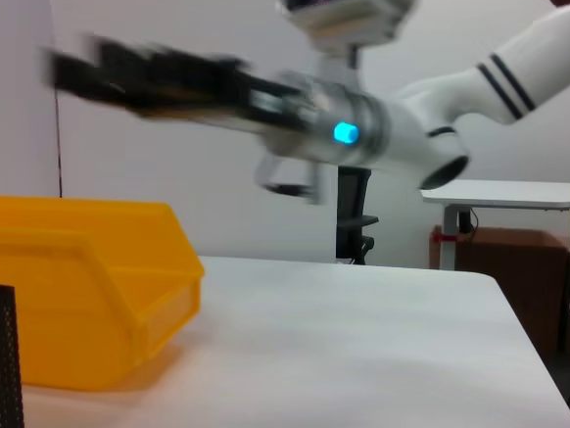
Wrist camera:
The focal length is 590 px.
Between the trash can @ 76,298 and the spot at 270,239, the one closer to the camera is the trash can @ 76,298.
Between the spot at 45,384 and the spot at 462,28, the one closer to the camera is the spot at 45,384.
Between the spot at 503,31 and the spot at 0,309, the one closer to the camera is the spot at 0,309.
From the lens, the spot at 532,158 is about 8.7 ft away.
